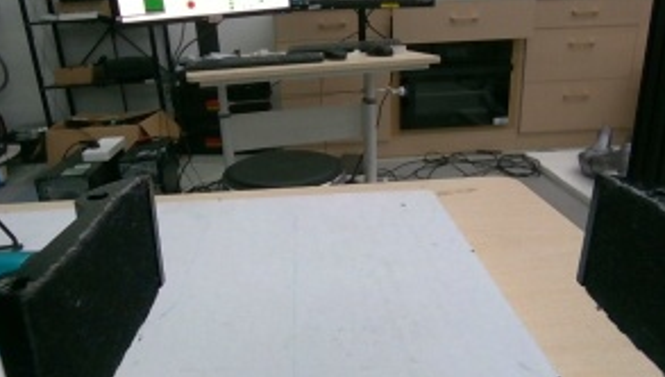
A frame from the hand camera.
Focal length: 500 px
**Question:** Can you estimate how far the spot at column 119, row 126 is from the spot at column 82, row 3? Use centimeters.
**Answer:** About 88.5 cm

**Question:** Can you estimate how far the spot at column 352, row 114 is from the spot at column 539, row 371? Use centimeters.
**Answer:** About 187.8 cm

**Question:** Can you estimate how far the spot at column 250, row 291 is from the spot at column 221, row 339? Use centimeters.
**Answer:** About 4.8 cm

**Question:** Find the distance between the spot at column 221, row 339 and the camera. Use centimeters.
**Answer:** About 26.5 cm

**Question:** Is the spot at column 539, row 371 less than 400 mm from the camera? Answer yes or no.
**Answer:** Yes

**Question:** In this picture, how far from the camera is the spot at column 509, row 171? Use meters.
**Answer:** About 2.493 m

